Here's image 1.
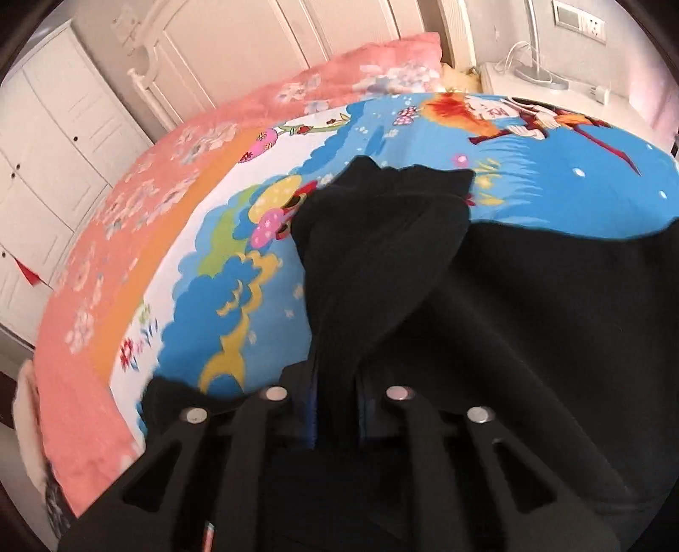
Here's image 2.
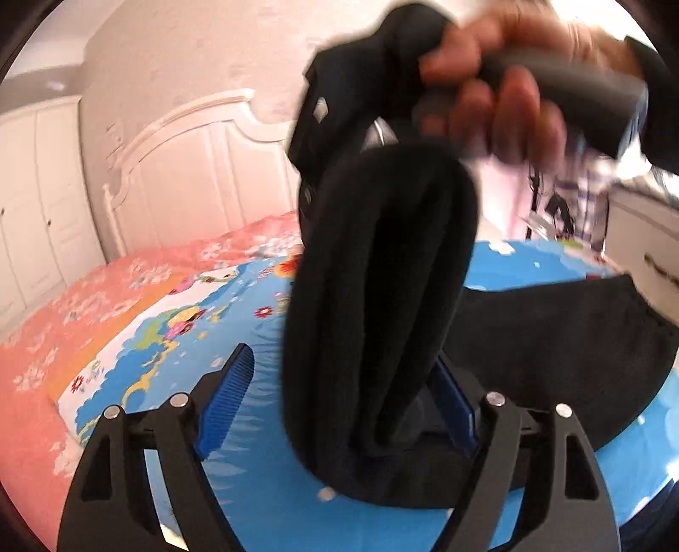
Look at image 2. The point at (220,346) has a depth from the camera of 36.1 centimeters.
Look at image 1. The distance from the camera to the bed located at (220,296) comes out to 26.6 centimeters.
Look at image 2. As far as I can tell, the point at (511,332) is 25.1 centimeters from the camera.
